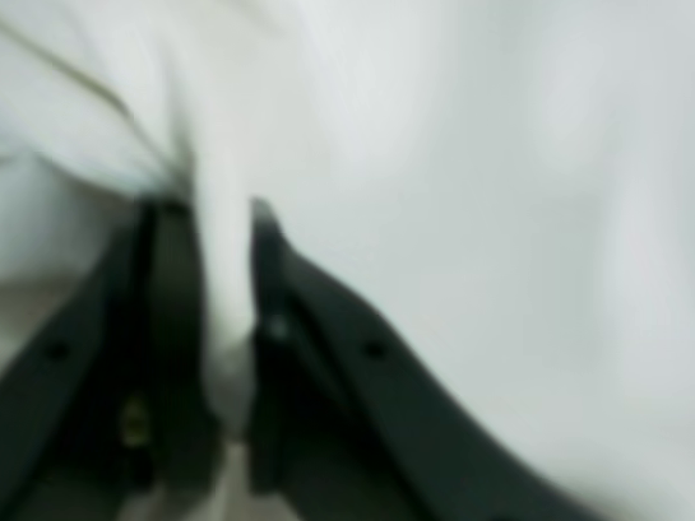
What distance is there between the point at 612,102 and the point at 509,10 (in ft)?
0.092

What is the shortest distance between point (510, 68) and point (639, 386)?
7.2cm

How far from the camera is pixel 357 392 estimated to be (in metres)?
0.077

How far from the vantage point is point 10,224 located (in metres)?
0.116

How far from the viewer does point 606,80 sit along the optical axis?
0.506 feet

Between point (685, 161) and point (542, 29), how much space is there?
4.0cm

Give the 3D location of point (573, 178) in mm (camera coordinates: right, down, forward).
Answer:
(44, -16, 154)

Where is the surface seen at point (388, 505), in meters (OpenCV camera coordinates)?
(0.004, 0.024, 0.070)

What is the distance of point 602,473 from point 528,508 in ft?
0.338

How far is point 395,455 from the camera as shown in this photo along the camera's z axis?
68 mm

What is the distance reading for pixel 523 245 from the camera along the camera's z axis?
0.495ft

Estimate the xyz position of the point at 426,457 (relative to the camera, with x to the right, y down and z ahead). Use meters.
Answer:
(0.007, 0.019, 0.069)

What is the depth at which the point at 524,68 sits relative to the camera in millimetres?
152

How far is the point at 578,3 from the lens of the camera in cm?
15.2

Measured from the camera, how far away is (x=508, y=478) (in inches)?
2.67

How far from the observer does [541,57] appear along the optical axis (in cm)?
15.2

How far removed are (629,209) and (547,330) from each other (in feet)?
0.098
